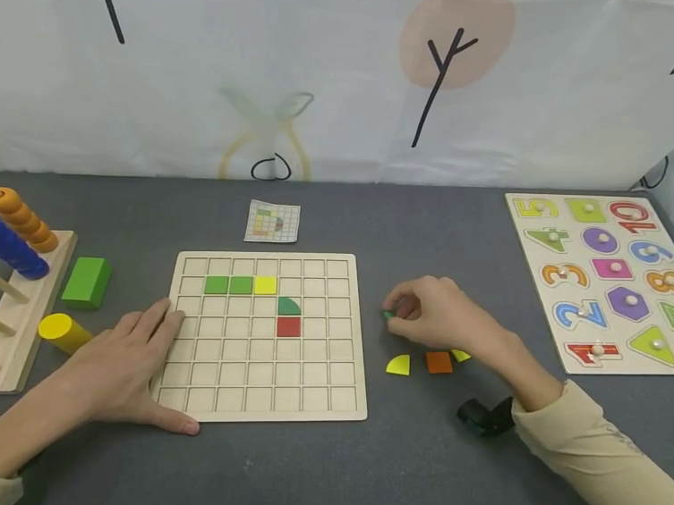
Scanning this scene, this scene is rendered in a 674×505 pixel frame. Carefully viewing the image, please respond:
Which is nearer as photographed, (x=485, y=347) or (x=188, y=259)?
(x=485, y=347)

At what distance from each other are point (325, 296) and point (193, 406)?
0.195 meters

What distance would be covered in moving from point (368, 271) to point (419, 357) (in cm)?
13.0

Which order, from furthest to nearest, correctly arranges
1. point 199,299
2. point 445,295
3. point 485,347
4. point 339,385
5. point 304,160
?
1. point 304,160
2. point 199,299
3. point 339,385
4. point 445,295
5. point 485,347

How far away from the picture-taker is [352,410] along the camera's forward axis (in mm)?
426

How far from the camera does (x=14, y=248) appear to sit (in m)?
0.424

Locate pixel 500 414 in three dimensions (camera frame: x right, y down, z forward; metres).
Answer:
(0.150, 0.165, 0.383)

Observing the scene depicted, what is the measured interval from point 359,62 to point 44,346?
18.91 inches

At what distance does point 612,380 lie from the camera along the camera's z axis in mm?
476

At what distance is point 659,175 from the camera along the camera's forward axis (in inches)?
26.59

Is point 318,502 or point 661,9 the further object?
point 661,9

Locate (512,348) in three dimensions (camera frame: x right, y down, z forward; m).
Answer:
(0.149, 0.091, 0.358)

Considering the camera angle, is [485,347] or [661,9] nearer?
[485,347]

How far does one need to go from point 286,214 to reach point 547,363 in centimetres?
38.1

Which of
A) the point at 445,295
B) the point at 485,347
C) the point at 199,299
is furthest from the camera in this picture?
the point at 199,299

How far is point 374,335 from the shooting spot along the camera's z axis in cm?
47.9

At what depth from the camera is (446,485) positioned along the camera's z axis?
399mm

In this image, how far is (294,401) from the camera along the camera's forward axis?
1.399 ft

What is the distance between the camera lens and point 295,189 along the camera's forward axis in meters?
0.612

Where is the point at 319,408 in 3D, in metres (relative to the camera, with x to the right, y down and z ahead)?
(-0.018, 0.178, 0.426)

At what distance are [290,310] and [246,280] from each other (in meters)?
0.069

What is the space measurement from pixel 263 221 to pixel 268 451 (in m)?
0.311

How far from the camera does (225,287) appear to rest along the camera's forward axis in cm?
49.7
